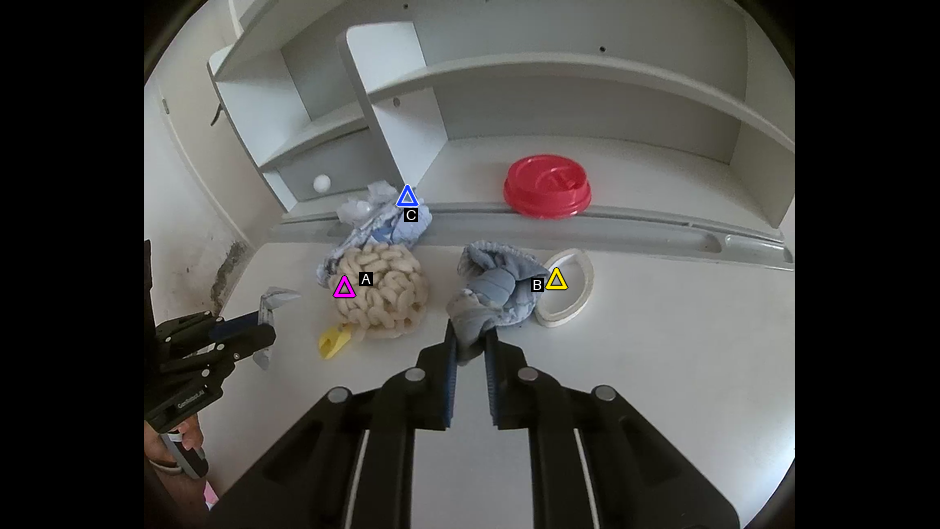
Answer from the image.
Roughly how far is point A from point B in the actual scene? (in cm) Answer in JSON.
{"result_cm": 14.3}
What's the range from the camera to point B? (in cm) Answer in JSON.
{"result_cm": 16.5}
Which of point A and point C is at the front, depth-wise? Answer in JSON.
{"result": "point A"}
